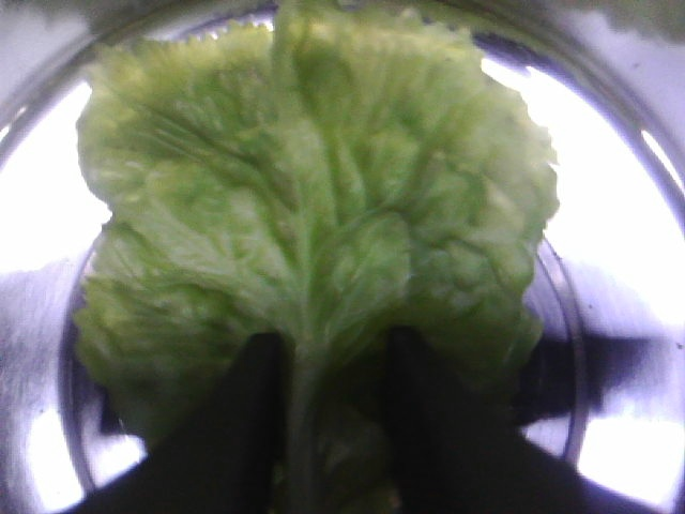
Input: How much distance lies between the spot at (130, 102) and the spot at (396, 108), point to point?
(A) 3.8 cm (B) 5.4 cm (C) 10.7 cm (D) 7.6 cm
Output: B
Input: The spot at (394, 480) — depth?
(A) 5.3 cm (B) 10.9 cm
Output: B
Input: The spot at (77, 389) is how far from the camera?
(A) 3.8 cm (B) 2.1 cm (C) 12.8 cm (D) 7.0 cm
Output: C
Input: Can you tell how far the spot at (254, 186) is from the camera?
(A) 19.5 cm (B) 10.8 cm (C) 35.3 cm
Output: B
